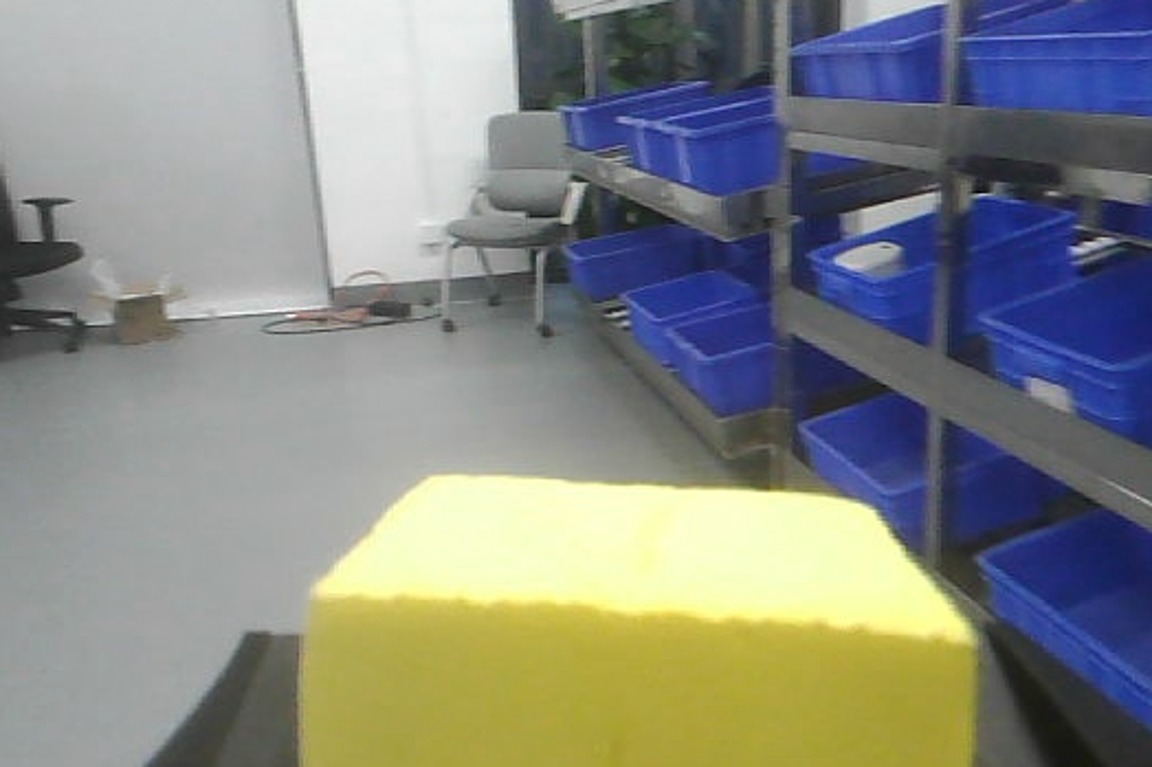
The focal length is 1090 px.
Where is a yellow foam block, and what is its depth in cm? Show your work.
Location: (632, 728)
Edges: (300, 721), (975, 721)
Span in the image = 975 - 300 = 675 px
Actual span ≈ 4.9 cm
Distance = focal length × actual span / span in the image = 1090 × 4.9 / 675 = 7.9 cm
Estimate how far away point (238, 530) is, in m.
2.58
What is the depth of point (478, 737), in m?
0.08
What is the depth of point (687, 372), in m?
2.77
